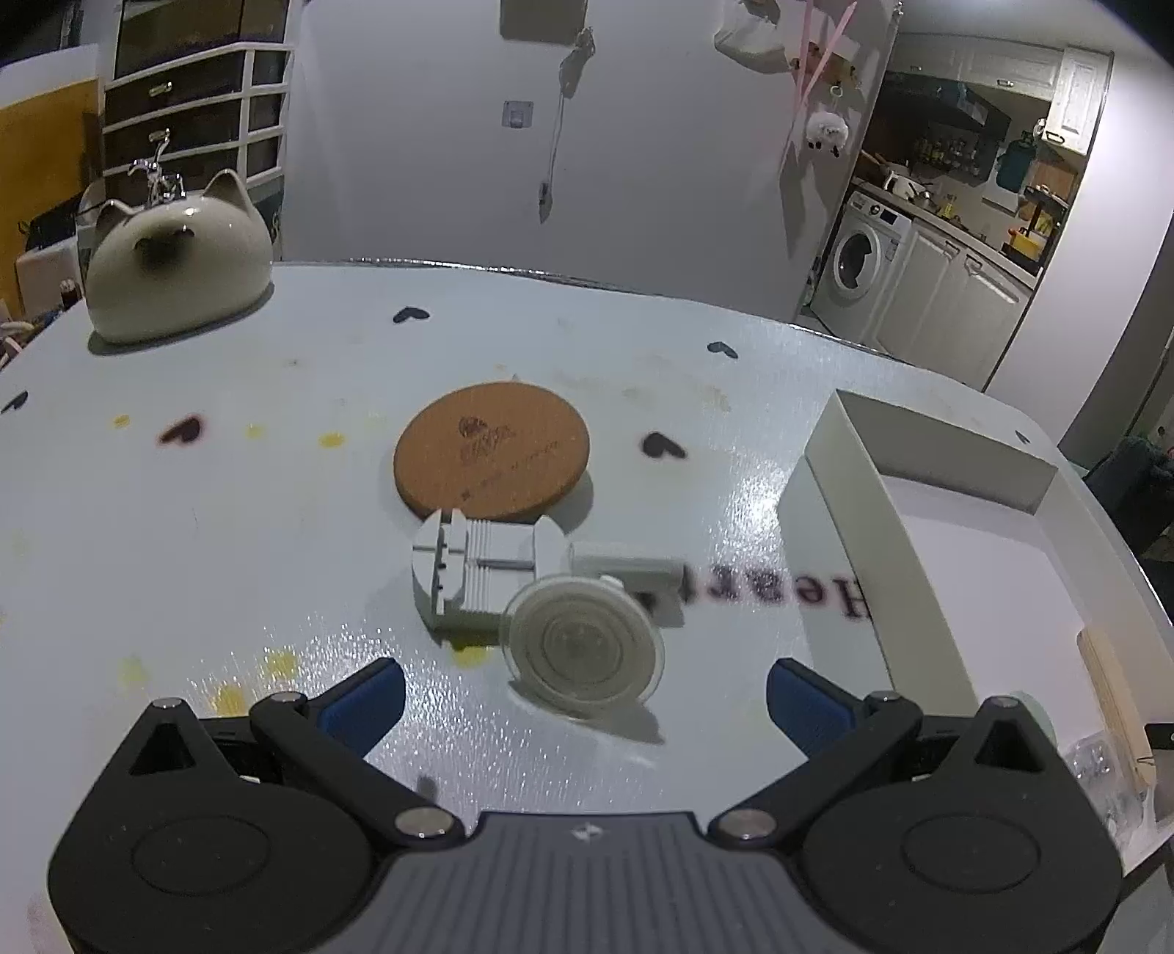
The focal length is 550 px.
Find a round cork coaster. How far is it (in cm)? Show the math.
Pixel: (499, 448)
Endpoints: (395, 450), (588, 450)
Apparent size = 588 - 395 = 193 px
True size ≈ 9.8 cm
Distance from the camera = focal length · true size / apparent size = 550 · 9.8 / 193 = 27.9 cm
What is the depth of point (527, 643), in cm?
18.9
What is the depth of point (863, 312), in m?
2.389
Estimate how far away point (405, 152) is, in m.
0.833
